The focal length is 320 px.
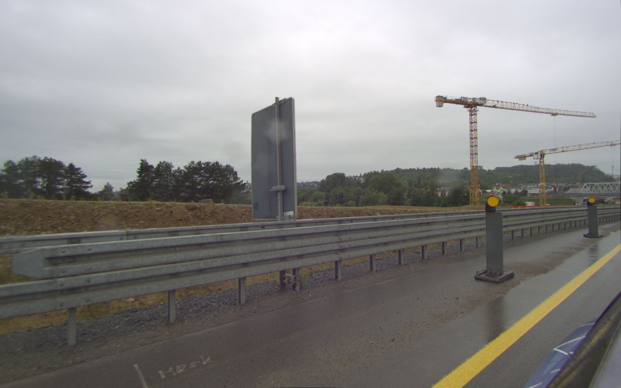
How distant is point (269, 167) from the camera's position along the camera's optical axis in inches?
231

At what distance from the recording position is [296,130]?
542 cm

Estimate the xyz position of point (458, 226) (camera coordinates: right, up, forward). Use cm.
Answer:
(405, -92, 853)

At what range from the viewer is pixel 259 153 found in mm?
6100

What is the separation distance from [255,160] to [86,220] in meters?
7.02

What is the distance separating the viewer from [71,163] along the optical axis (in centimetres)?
7906

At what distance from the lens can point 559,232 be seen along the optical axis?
13.4 metres

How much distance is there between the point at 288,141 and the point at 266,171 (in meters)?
0.75

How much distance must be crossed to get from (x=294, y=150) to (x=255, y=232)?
61.3 inches

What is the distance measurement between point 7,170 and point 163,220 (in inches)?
3577

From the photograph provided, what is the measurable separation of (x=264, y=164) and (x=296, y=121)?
1.11 meters

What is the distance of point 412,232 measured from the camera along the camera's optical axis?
23.5ft

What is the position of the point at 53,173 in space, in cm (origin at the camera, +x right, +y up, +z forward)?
(-5838, 366, 7401)

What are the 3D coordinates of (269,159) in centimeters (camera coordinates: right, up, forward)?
(-68, 54, 590)

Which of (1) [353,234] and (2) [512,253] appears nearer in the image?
(1) [353,234]

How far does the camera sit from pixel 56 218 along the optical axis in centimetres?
956

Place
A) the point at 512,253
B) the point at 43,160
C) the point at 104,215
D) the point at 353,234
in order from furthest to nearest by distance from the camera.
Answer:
the point at 43,160 > the point at 104,215 > the point at 512,253 > the point at 353,234

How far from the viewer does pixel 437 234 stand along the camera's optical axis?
799 cm

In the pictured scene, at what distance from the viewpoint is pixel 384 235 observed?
6557mm

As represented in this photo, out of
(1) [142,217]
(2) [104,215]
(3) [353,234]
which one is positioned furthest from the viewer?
(1) [142,217]

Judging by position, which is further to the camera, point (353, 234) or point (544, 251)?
point (544, 251)

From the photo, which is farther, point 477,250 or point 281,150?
point 477,250

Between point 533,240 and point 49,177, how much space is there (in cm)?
9211
